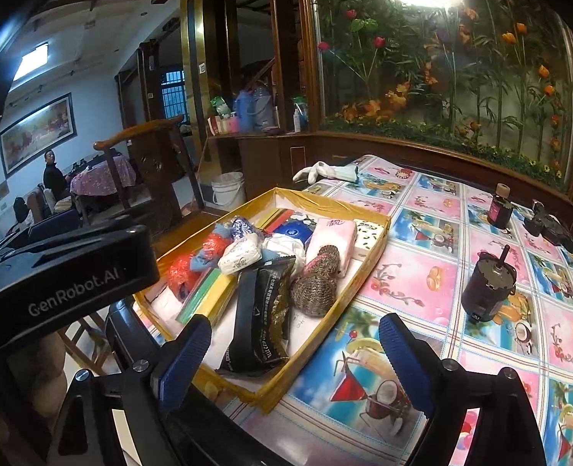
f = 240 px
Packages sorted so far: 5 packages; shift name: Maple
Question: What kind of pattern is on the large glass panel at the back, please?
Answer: Flowers and green plants

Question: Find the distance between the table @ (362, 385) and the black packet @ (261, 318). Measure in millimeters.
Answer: 112

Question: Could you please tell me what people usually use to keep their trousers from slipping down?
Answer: A belt

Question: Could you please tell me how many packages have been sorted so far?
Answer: 5 packages

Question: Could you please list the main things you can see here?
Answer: There is a wooden tray of packets and pouches, a table with a colourful cover, dark jars, a wooden chair, a bucket and a black gripper.

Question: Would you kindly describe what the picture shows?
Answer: A black gripper is beside a wooden tray filled with assorted packages on a brightly patterned table, in a room with a person sitting in the background.

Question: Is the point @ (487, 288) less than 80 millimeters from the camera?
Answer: no

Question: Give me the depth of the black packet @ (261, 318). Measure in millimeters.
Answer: 202

